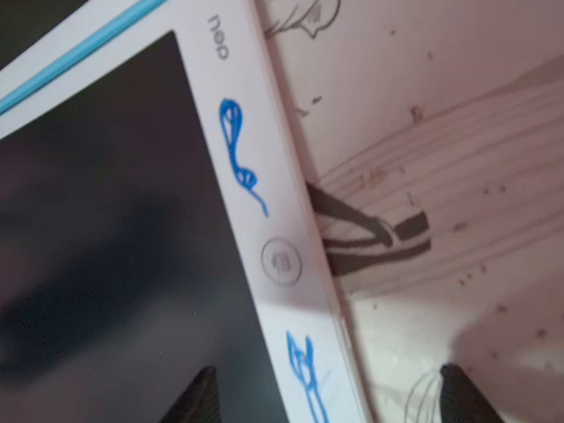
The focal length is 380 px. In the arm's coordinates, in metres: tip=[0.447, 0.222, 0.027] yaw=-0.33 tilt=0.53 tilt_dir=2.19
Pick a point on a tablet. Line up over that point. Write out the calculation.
Tablet: pixel (118, 245)
Where the gripper would land: (351, 359)
Error right in the picture ≈ -0.096 m
Error up in the picture ≈ 0.017 m
Picture right, in the arm's axes = (cos(yaw), sin(yaw)) = (cos(-0.33), sin(-0.33)) = (0.946, -0.324)
Picture up, in the arm's axes = (-sin(yaw), cos(yaw)) = (0.324, 0.946)
Move = error right × picture right + error up × picture up = -0.096 × (0.946, -0.324) + 0.017 × (0.324, 0.946) = (-0.085, 0.047) m
Goal = tip + move = (0.447, 0.222) + (-0.085, 0.047) = (0.362, 0.269) m
Length of the move = √((-0.085)² + 0.047²) = 0.097 m
Lined up to begin with (within 0.02 m)? 0.097 ≥ 0.02, so no
